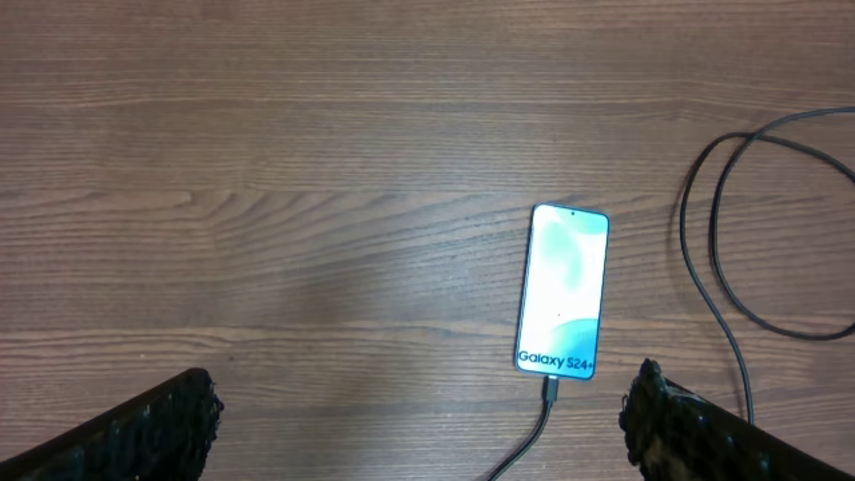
<question>how far ahead along the gripper direction is the phone at (x=568, y=241)
Answer in a sentence.</question>
<answer>For the fingertips to be even with the phone at (x=568, y=241), the arm must advance 30 cm.</answer>
<question>Sideways, where's the phone at (x=568, y=241) compared to the fingertips? Answer in a sentence.</question>
<answer>The side-to-side move that centers the gripper on the phone at (x=568, y=241) is 13 cm to the right.</answer>
